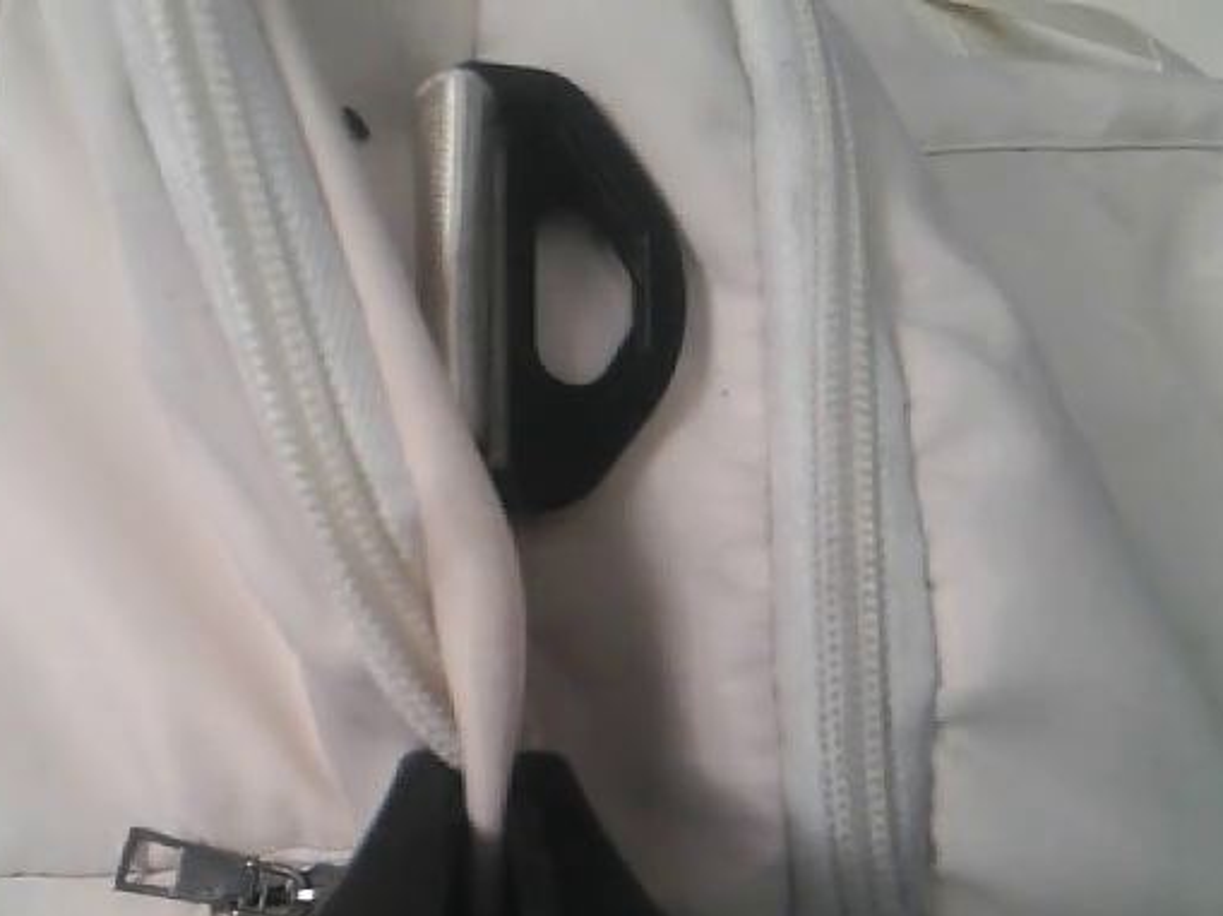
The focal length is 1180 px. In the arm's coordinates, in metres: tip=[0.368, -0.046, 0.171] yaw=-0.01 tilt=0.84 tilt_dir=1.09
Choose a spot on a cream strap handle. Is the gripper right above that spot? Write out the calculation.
Cream strap handle: at (1132, 42)
Going straight down, the gripper lands at: (210, 898)
Offset right in the picture ≈ 0.227 m
Offset up in the picture ≈ 0.233 m
Picture right, in the arm's axes = (cos(yaw), sin(yaw)) = (cos(-0.01), sin(-0.01)) = (1.000, -0.010)
Picture up, in the arm's axes = (-sin(yaw), cos(yaw)) = (0.010, 1.000)
Move = offset right × picture right + offset up × picture up = 0.227 × (1.000, -0.010) + 0.233 × (0.010, 1.000) = (0.229, 0.231) m
New position = tip + move = (0.368, -0.046) + (0.229, 0.231) = (0.597, 0.185) m
Distance to move = √(0.229² + 0.231²) = 0.325 m
Lined up (within 0.02 m)? 0.325 ≥ 0.02, so no
